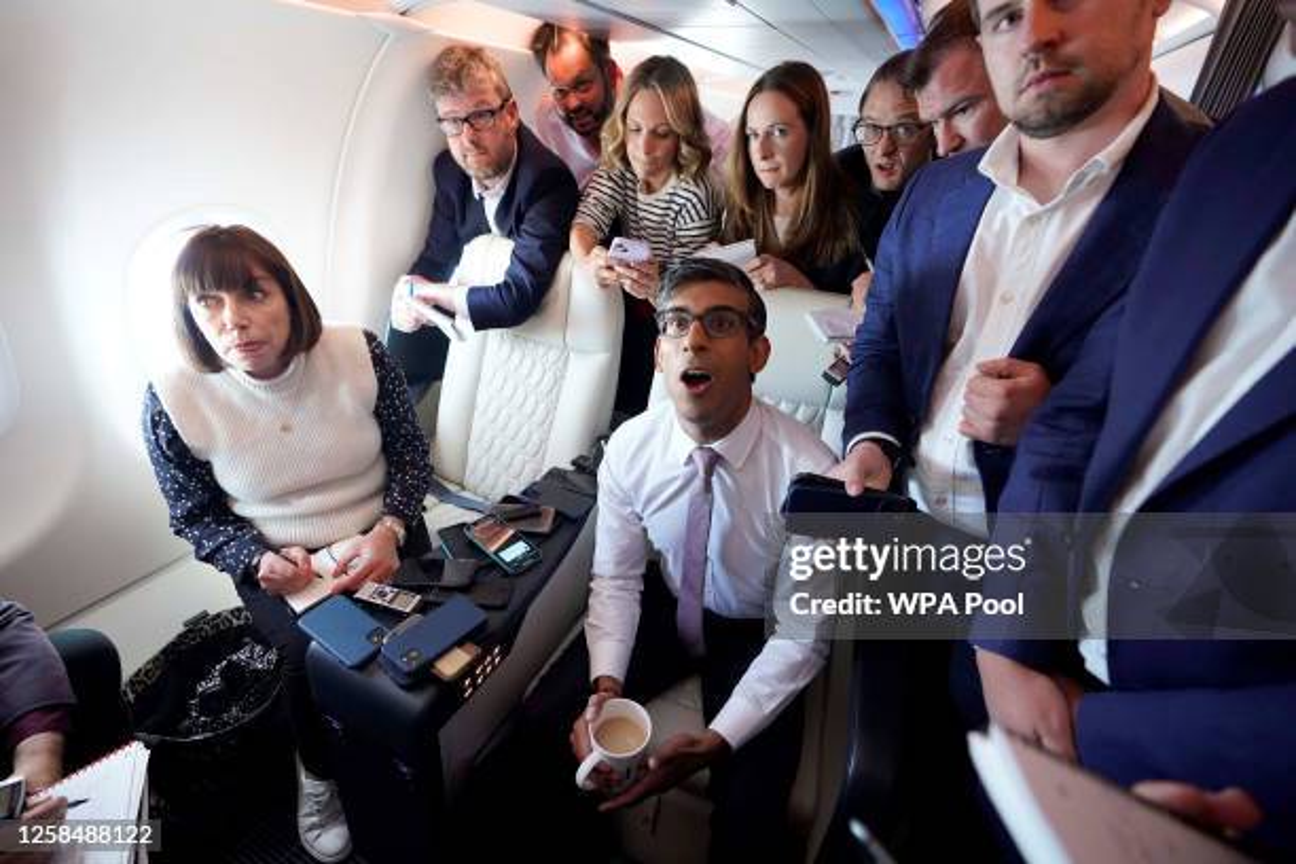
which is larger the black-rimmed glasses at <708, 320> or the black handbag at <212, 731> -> The black handbag
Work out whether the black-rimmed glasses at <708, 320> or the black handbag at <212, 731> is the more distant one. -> The black handbag
